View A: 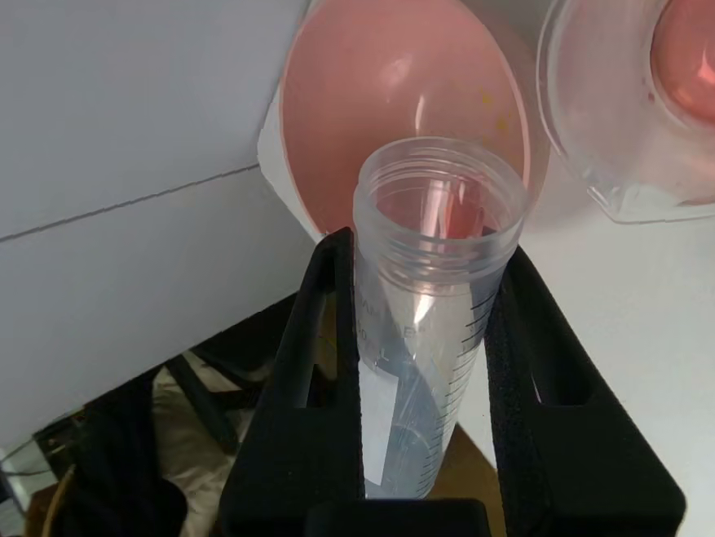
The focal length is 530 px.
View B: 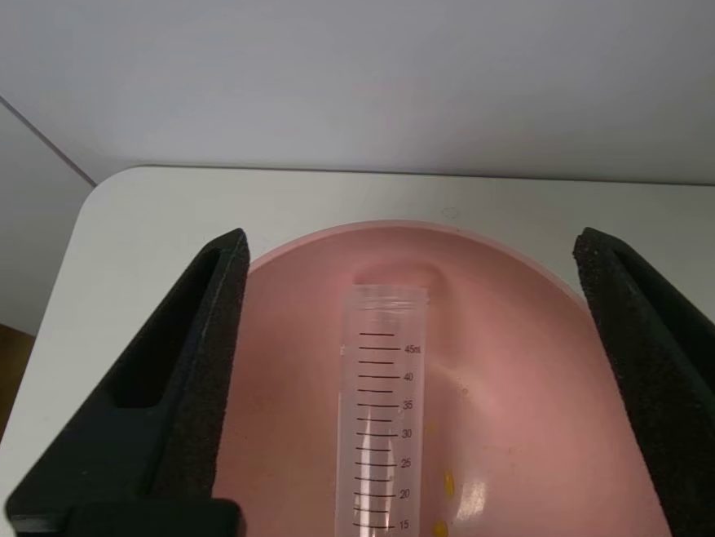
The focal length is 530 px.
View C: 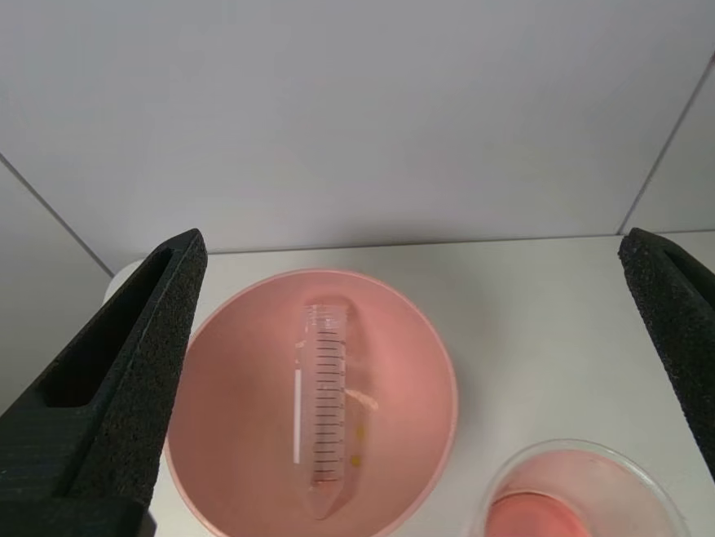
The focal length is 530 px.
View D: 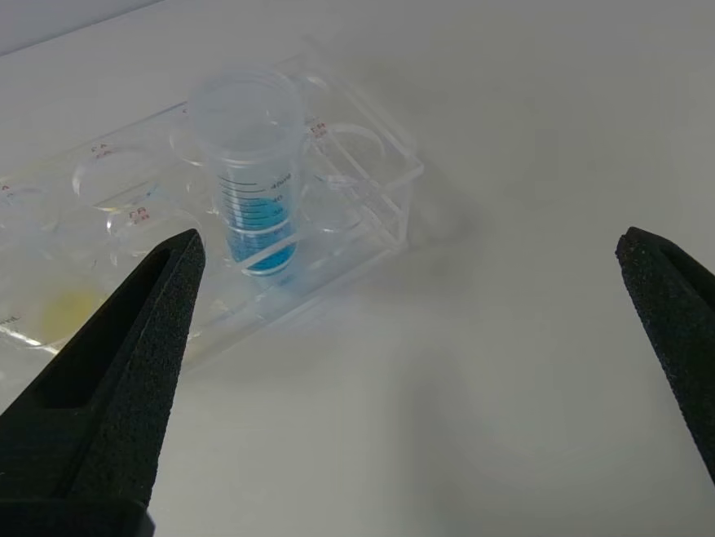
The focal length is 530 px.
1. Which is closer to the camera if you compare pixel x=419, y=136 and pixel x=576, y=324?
pixel x=576, y=324
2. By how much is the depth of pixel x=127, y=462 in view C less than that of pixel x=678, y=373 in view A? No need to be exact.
8 inches
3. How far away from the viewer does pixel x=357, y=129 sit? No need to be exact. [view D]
12 inches
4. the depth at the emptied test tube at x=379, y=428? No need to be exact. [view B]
7 inches
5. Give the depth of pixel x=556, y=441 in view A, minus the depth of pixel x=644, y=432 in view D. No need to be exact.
-6 inches
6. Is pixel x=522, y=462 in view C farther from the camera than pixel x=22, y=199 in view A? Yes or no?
no
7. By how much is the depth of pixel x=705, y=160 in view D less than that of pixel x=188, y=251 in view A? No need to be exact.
9 inches
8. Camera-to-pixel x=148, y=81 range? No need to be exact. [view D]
13 inches
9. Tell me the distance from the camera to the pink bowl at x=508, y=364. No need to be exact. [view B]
8 inches
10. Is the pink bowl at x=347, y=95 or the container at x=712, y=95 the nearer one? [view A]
the container
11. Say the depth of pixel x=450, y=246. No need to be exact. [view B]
7 inches
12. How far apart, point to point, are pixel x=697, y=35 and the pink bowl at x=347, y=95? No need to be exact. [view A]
7 inches
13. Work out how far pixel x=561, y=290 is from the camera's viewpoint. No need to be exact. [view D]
10 inches
